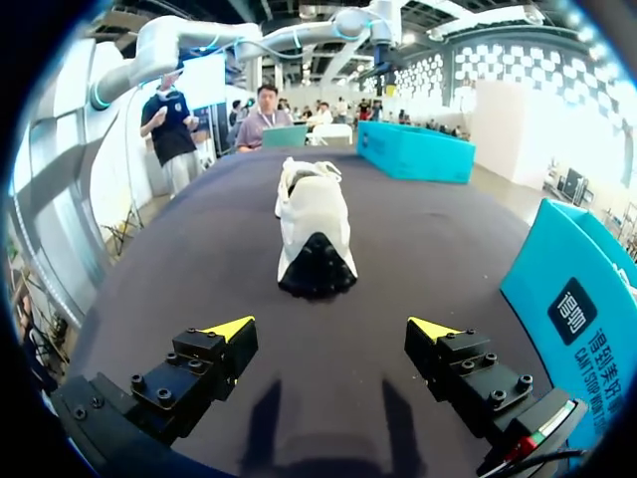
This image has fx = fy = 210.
**Question:** which one closer to camera, the point at (403, 280) or the point at (426, 85)?
**Answer:** the point at (403, 280)

**Question:** the camera and the point at (303, 224) less than 250 mm apart? (Y/N)
**Answer:** Y

**Question:** Is the separation between the point at (355, 241) and the camera under 400 mm? (Y/N)
**Answer:** Y

**Question:** Estimate the true distance between the point at (403, 280) and the point at (354, 183).
**Answer:** 326 mm

**Question:** Assess if the point at (354, 183) is at a larger distance from the camera than the point at (402, 209). (Y/N)
**Answer:** Y

**Question:** What distance is the point at (161, 256) from the camera at?
**Answer:** 270 mm

**Question:** Length of the straight line joining the point at (402, 209) and the point at (161, 256)?
**Answer:** 457 mm

**Question:** how far is the point at (303, 224) from the point at (426, 85) in real life
**Answer:** 7160 mm

